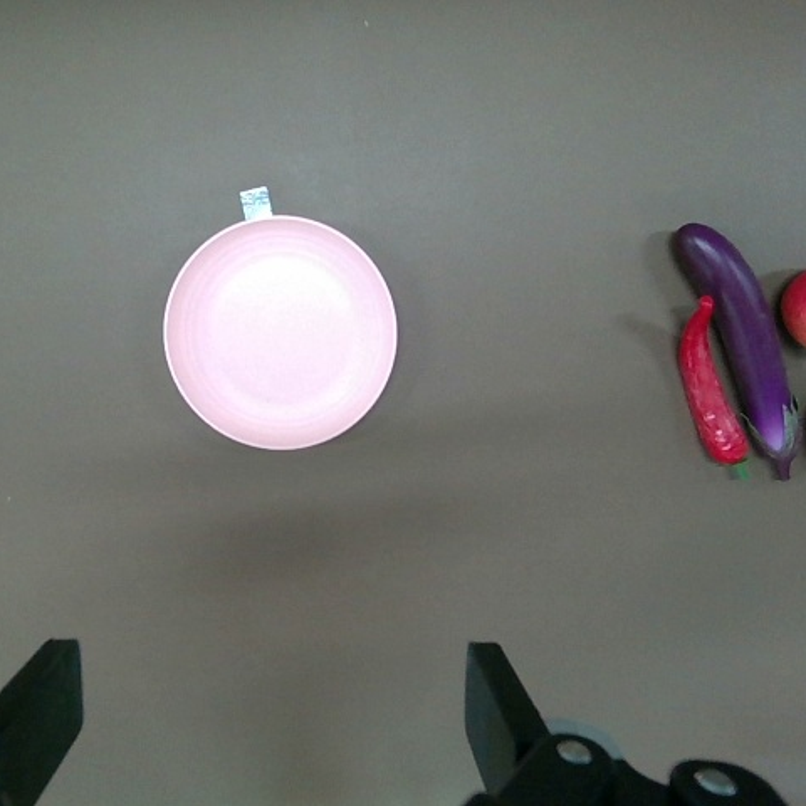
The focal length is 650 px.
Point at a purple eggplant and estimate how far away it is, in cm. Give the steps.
Location: (717, 269)
Edge pixels: (699, 224), (796, 453)
Size in pixels = sqrt((796 - 699)**2 + (453 - 224)**2) = 249 px
Real size ~ 22.0 cm
Depth = focal length * real size / size in pixels = 650 * 22.0 / 249 = 57.4 cm
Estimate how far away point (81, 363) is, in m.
0.583
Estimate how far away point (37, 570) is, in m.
0.614
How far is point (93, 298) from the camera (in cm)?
57.4
